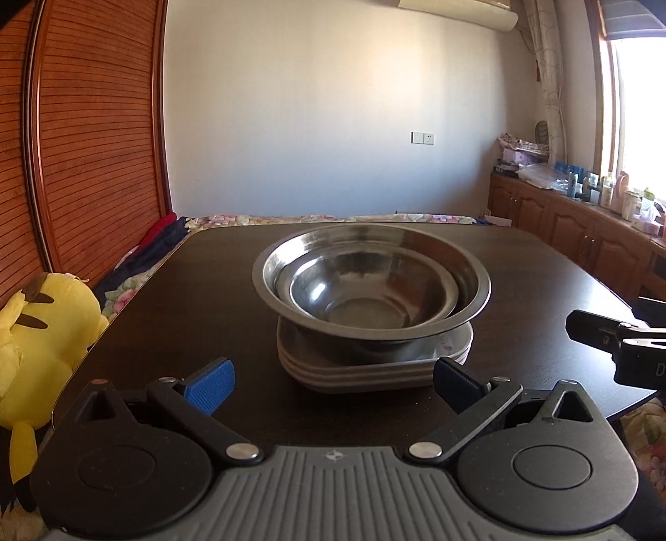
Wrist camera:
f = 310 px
Tell me: pixel (144, 361) or pixel (301, 105), which is nearer the camera?
pixel (144, 361)

Tell me: pixel (304, 190) or pixel (347, 397), which is nearer the camera?
pixel (347, 397)

Tell me: pixel (121, 410) or pixel (360, 419), which is nearer the camera?
pixel (121, 410)

